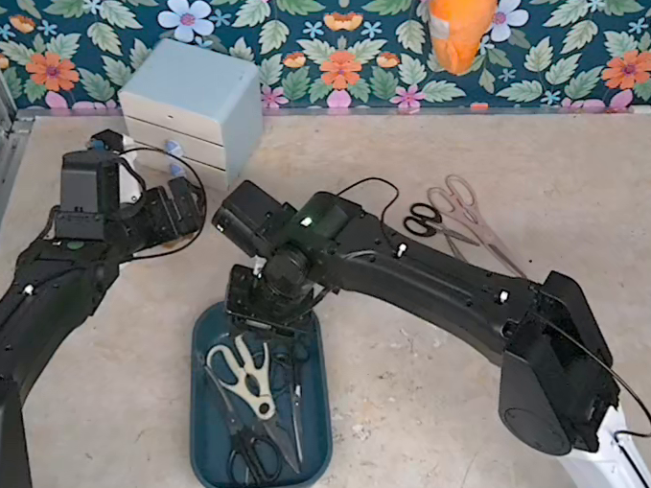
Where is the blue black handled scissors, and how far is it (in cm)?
(244, 460), 84.6 cm
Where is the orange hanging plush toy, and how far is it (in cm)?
(463, 15), 98.8 cm
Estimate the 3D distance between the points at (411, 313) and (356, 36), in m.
0.630
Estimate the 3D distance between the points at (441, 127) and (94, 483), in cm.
76.6
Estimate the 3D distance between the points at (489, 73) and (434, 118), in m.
0.120
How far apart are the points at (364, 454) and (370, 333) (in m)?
0.164
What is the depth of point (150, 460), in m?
0.860
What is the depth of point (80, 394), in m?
0.915
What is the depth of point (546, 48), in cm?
117.1
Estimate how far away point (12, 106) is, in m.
1.266
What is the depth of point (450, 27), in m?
1.001
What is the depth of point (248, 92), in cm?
104.8
